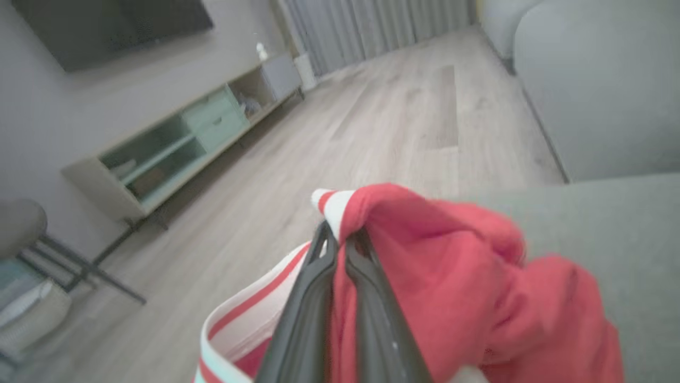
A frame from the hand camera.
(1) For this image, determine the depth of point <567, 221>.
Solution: 0.23 m
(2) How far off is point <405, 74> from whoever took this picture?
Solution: 2.15 m
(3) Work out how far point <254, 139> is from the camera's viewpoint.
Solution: 2.25 m
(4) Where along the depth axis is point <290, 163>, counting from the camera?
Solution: 1.55 m
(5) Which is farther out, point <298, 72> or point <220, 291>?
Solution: point <298, 72>
